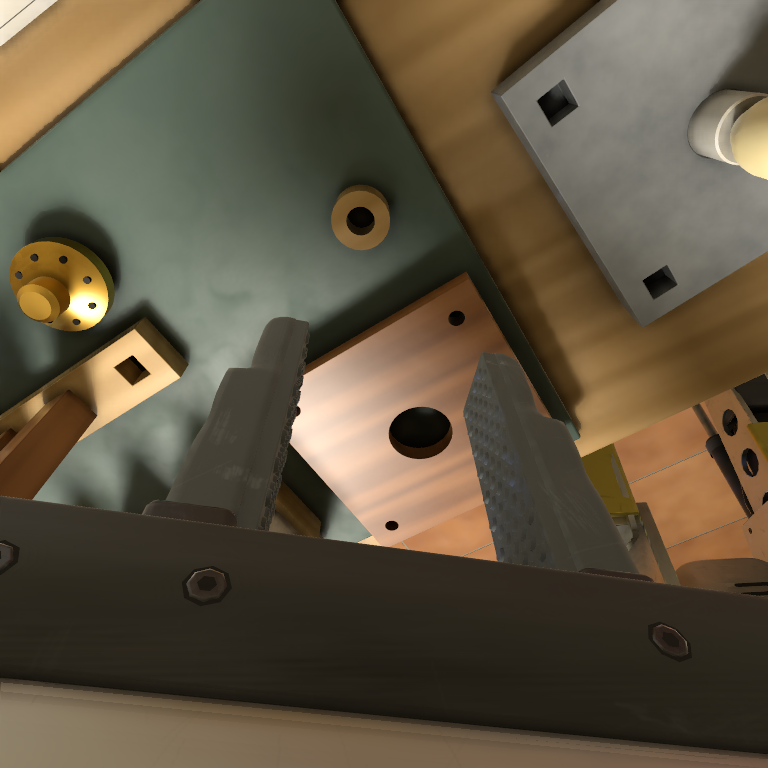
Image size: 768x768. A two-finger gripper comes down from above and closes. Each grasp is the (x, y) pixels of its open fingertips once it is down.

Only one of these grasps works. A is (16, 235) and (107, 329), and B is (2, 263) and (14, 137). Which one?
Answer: A

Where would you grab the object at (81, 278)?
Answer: [[16, 321], [117, 243]]

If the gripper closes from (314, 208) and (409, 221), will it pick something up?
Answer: Yes

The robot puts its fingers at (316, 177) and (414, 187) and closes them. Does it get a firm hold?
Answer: No

